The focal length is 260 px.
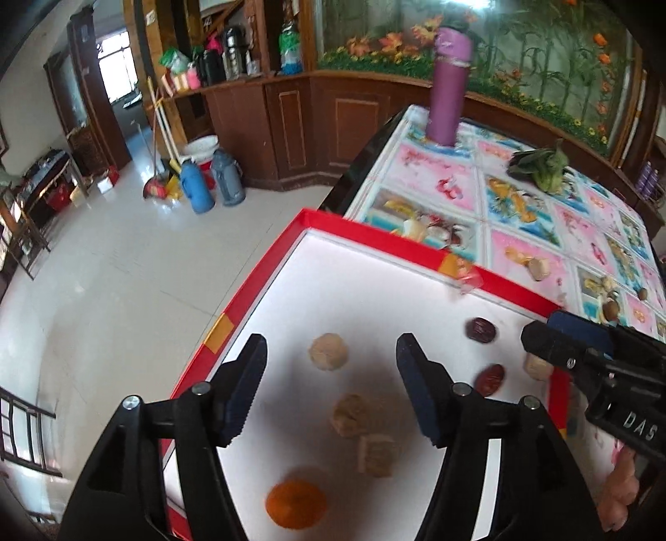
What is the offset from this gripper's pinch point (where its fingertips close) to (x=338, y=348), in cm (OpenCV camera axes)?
(0.5, 1.2, 2.6)

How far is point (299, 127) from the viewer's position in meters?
1.245

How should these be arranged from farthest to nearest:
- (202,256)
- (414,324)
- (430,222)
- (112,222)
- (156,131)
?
(112,222)
(156,131)
(202,256)
(430,222)
(414,324)

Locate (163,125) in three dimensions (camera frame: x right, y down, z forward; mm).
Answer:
(-1169, -1046, 1286)

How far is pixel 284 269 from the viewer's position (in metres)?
0.208

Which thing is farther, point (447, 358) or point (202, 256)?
point (202, 256)

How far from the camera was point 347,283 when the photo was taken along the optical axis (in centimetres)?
20.2

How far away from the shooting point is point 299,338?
0.571 feet

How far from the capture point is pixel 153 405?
0.066 m

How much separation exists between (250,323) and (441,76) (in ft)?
1.478

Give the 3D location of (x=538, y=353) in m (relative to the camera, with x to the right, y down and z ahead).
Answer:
(0.114, 0.044, 0.101)

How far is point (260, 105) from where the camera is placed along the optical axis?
106.9cm

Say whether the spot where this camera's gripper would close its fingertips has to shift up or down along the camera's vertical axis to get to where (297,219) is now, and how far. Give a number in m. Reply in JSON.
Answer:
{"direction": "up", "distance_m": 0.080}

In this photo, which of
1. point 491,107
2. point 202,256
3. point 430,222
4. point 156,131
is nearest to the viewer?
point 430,222

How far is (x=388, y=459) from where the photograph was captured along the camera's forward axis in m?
0.106

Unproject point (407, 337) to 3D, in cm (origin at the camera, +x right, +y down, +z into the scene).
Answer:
(3.4, 2.8, 10.8)

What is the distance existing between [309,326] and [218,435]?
12.1cm

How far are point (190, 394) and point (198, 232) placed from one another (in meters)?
1.500

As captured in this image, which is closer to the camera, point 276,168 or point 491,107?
point 491,107

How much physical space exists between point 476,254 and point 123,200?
102.45 inches

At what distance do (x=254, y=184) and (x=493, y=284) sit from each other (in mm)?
1594

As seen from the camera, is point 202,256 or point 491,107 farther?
point 202,256

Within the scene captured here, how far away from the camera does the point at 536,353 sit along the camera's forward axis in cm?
10.2

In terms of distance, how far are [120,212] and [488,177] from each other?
2.406m

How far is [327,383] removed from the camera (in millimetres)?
156

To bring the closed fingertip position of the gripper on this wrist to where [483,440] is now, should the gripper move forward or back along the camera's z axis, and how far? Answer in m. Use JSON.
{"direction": "back", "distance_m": 0.080}

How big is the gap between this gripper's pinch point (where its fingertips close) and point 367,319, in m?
0.060
